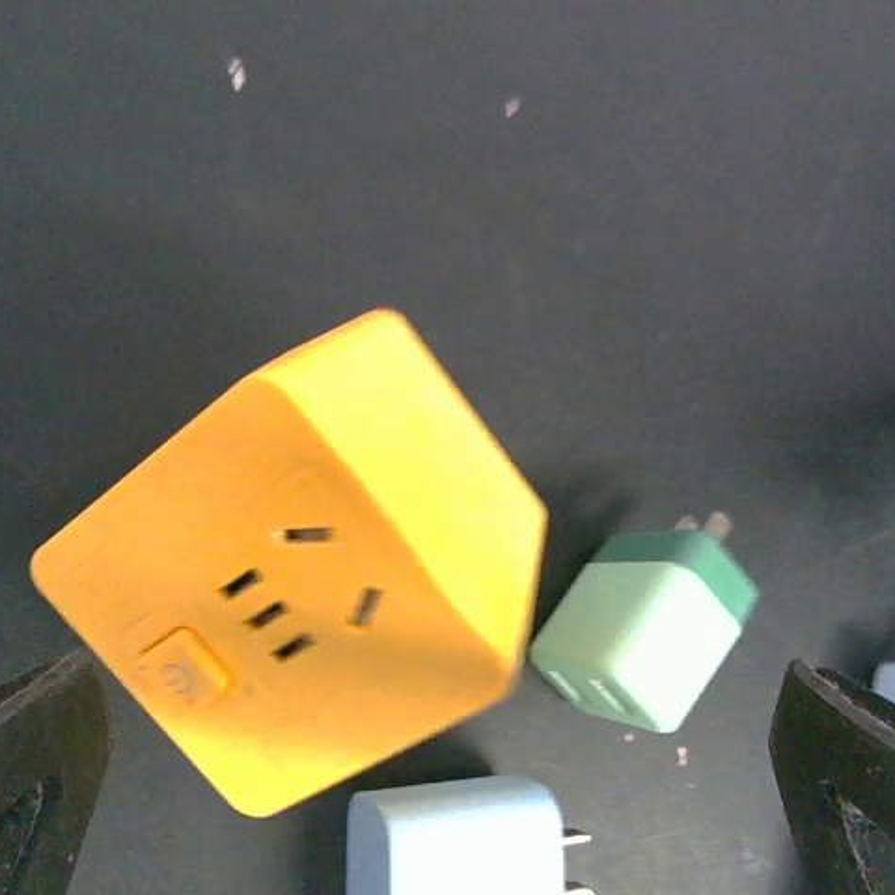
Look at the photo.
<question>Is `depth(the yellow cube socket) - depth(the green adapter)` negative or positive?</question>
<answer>negative</answer>
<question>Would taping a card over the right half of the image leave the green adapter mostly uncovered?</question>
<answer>no</answer>
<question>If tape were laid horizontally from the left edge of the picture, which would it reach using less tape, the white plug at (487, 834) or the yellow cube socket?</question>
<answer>the yellow cube socket</answer>
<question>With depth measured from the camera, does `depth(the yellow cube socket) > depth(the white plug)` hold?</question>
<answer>no</answer>
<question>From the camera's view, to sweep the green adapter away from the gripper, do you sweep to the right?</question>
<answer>yes</answer>
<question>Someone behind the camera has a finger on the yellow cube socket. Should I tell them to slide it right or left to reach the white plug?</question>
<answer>right</answer>
